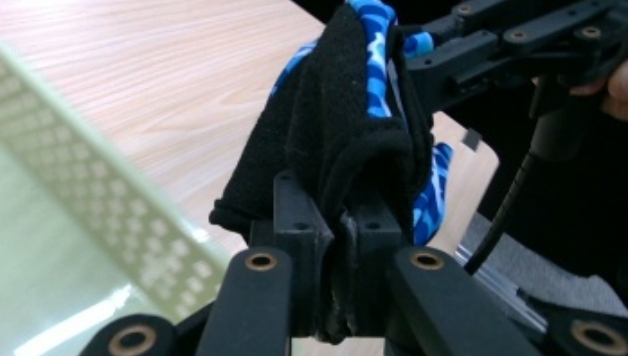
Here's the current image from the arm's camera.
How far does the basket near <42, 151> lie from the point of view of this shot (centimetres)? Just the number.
21.8
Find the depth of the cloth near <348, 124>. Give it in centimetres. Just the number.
8.6
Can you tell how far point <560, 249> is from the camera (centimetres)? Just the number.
128.5
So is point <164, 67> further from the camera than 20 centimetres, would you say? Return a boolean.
true
